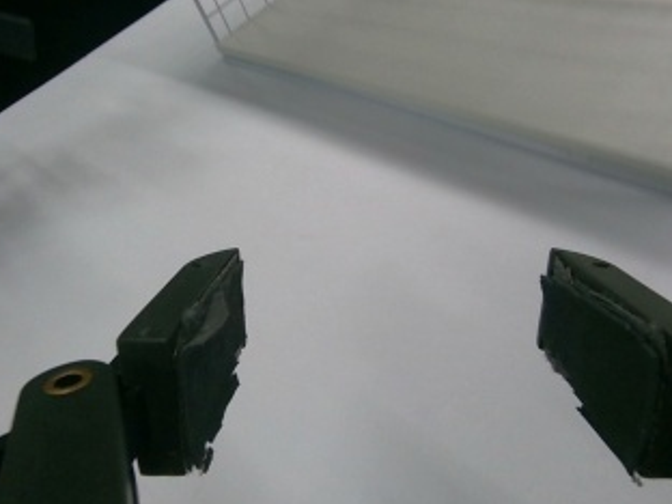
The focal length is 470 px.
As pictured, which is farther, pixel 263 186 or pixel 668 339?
pixel 263 186

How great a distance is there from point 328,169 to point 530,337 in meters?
0.17

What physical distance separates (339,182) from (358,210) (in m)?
0.03

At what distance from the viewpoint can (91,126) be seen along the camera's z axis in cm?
43.1

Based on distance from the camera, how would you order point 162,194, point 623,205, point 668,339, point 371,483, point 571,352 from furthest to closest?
point 162,194 > point 623,205 > point 371,483 > point 571,352 > point 668,339

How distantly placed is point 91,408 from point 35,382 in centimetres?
1.2

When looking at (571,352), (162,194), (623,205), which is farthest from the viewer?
(162,194)

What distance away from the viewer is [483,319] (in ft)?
0.71

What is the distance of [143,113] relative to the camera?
420 millimetres

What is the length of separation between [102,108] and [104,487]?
46.6cm

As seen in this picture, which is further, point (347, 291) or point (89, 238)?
point (89, 238)

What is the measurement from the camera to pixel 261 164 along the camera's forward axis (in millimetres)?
331

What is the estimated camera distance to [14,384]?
27.2 centimetres

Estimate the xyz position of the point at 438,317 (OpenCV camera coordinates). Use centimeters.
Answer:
(4.9, 3.1, 22.3)

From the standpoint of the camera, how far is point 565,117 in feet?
0.83

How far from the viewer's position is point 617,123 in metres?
0.24

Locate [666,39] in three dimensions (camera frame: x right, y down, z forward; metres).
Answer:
(0.194, -0.125, 0.266)

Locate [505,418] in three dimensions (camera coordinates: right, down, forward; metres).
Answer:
(0.069, 0.068, 0.187)

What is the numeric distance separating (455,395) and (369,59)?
25.3 cm

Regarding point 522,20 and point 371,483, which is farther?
point 522,20

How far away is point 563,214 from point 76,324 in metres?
0.29

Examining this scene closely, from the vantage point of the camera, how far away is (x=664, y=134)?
0.748 ft

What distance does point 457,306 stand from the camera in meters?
0.22
